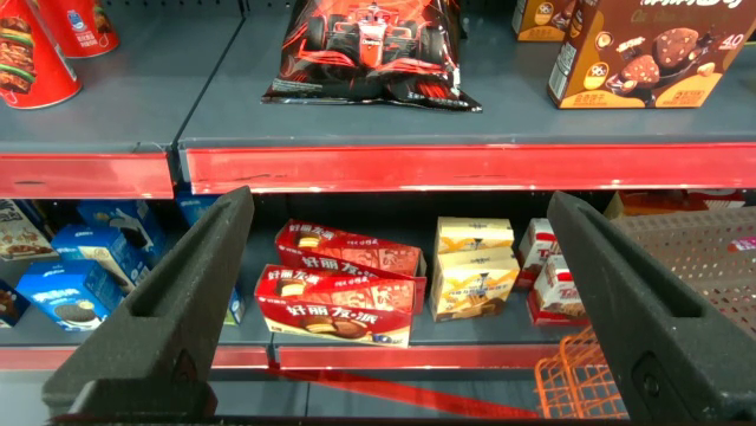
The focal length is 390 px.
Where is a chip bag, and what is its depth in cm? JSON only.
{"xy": [369, 51], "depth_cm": 34.2}
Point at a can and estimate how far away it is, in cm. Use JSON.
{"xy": [40, 83], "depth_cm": 36.3}
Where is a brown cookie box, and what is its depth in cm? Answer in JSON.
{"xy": [650, 51], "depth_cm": 35.2}
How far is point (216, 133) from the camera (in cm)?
35.3
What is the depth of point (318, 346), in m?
0.661
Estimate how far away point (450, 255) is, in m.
0.658
